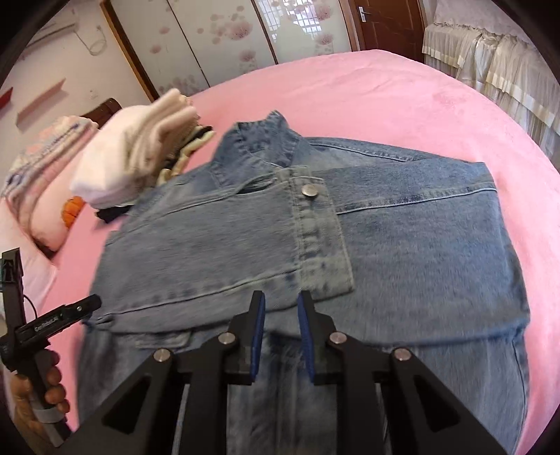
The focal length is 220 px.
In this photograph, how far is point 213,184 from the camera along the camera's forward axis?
295 mm

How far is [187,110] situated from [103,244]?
1.167 ft

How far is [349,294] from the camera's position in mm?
157

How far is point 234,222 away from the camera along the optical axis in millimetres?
232

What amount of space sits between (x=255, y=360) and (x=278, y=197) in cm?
19.3

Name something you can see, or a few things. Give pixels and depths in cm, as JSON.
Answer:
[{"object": "denim jacket", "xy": [315, 238], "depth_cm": 19.8}, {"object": "pink bed", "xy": [402, 91], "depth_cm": 35.5}]

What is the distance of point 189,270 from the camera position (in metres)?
0.21

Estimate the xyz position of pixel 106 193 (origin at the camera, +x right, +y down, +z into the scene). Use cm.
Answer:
(-37.2, -10.2, 33.5)

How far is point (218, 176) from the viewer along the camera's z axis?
302mm

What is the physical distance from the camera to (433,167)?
7.71 inches

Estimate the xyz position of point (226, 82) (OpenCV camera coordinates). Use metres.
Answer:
(-0.345, -0.999, 1.046)

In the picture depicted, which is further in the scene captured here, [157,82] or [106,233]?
[157,82]

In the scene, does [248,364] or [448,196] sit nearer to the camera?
[248,364]

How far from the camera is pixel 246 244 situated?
0.706ft

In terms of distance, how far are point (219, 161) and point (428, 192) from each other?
29.7cm

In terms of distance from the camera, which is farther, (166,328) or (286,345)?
(166,328)

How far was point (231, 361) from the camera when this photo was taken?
0.227 feet
